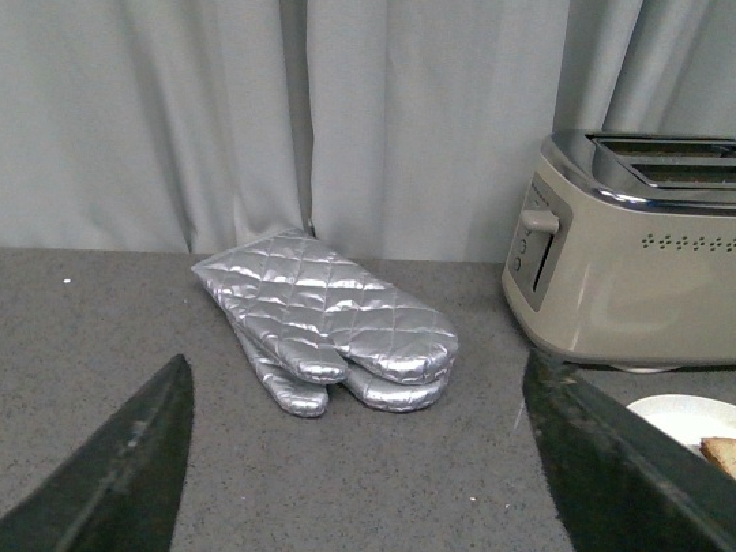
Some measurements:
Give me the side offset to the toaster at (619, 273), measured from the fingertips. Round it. Right: 10 inches
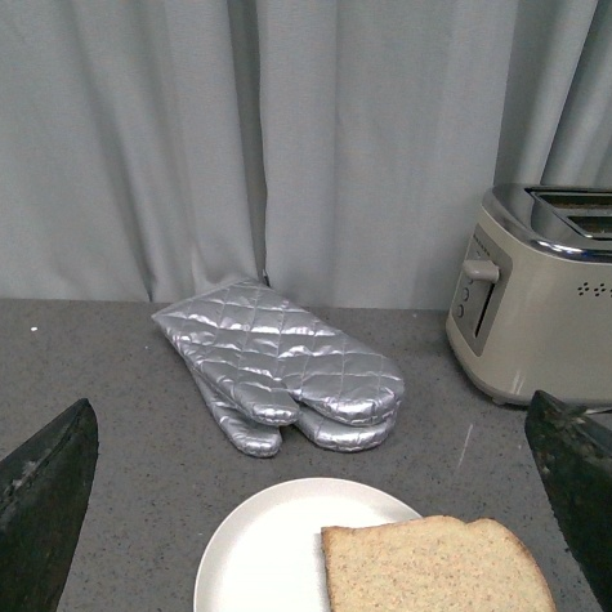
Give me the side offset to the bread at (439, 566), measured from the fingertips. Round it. Right: 5 inches
